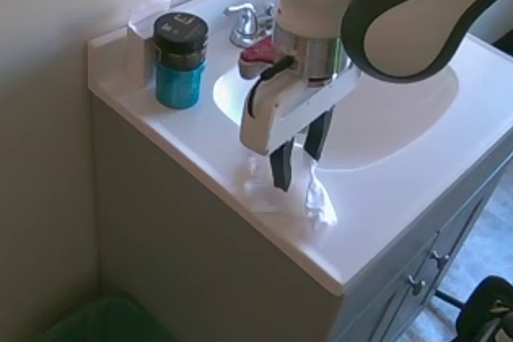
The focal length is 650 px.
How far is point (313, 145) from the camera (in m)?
0.82
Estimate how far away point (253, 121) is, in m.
0.67
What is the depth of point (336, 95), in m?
0.77
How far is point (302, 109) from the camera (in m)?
0.71
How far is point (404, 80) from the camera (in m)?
0.57
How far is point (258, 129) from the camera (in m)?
0.67
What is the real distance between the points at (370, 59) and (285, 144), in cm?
20.3
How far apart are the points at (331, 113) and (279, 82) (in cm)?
14.3
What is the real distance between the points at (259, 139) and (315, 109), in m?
0.09
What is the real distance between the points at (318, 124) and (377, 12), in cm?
27.8
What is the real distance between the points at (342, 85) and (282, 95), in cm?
13.1
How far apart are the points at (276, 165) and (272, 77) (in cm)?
14.5
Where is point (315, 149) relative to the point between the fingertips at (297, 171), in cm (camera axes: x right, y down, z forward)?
2.3, -2.9, 0.4
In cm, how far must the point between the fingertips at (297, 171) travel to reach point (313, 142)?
4.2
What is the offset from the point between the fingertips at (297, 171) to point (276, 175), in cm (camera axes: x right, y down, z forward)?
-2.8, 0.2, -3.6
